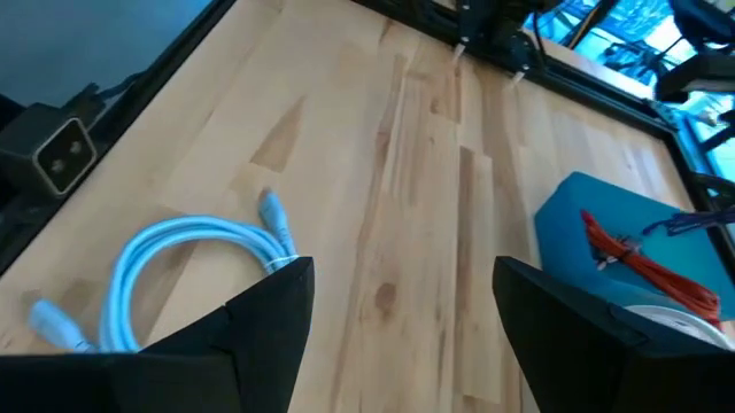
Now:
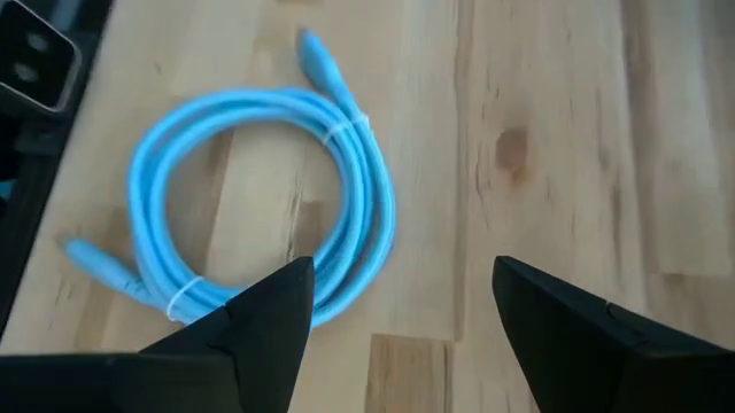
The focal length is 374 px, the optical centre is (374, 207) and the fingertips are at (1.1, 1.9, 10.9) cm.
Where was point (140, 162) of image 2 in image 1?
[132, 247]
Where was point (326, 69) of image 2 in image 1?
[278, 218]
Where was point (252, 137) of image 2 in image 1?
[211, 250]
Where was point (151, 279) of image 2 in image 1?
[107, 340]
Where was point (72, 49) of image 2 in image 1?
[92, 154]
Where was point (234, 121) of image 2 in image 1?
[206, 237]
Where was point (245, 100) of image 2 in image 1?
[218, 224]
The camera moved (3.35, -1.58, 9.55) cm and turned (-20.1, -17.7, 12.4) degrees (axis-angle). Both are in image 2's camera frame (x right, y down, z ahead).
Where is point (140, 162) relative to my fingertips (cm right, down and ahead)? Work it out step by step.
In image 1: (132, 247)
Lens distortion: small
Without the rotation = (132, 247) rotated by (20.1, 17.7, -12.4) degrees = (270, 151)
Shift in x = 270 - 140 = 130 px
Pixels from centre = 270 - 374 = -104 px
Depth = (focal length * move right - pixels from centre * move ahead) / shift = (374 * 3.35 - (-104) * 9.55) / 130 = (1252.9 - (-993.2)) / 130 = 2246.1 / 130 = 17.3 cm
Right of the camera = (x - centre x) * depth / focal length = (140 - 374) * 17.3 / 374 = -10.8 cm
Down from the camera = (y - centre y) * depth / focal length = (162 - 207) * 17.3 / 374 = -2.1 cm
Offset = (right, down, depth) - fingertips = (-10.8, -2.1, 17.3) - (1.1, 1.9, 10.9) = (-11.9, -4.0, 6.4) cm
If I closed now, would that point be between the fingertips? no
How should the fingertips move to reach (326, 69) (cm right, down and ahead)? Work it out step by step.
In image 1: (278, 218)
Lens distortion: small
Without the rotation = (278, 218) rotated by (20.1, 17.7, -12.4) degrees = (384, 93)
Shift in x = 384 - 326 = 58 px
Pixels from centre = 384 - 374 = 10 px
Depth = (focal length * move right - pixels from centre * move ahead) / shift = (374 * 3.35 - 10 * 9.55) / 58 = (1252.9 - 95.5) / 58 = 1157.4 / 58 = 20.0 cm
Right of the camera = (x - centre x) * depth / focal length = (326 - 374) * 20.0 / 374 = -2.6 cm
Down from the camera = (y - centre y) * depth / focal length = (69 - 207) * 20.0 / 374 = -7.4 cm
Offset = (right, down, depth) - fingertips = (-2.6, -7.4, 20.0) - (1.1, 1.9, 10.9) = (-3.7, -9.3, 9.1) cm
If I closed now, would that point be between the fingertips? no
